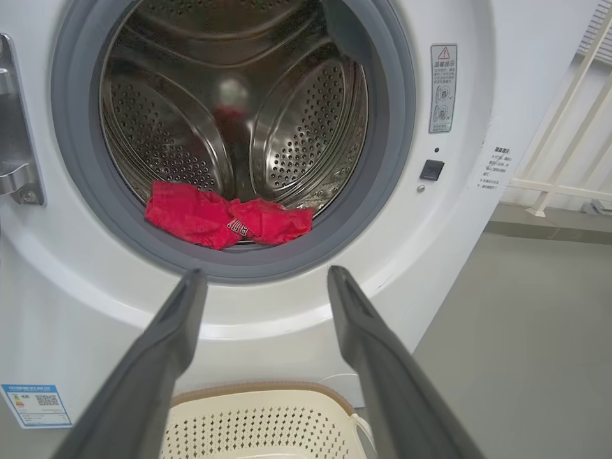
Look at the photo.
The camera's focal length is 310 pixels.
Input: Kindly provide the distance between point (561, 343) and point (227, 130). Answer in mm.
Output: 1053 millimeters
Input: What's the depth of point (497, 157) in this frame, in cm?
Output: 34.7 centimeters
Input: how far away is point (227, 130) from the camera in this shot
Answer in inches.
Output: 23.9 inches
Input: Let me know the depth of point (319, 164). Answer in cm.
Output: 66.7 centimeters
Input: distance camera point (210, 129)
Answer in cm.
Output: 60.4 centimeters
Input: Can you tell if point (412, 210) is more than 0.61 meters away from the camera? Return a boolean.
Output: false
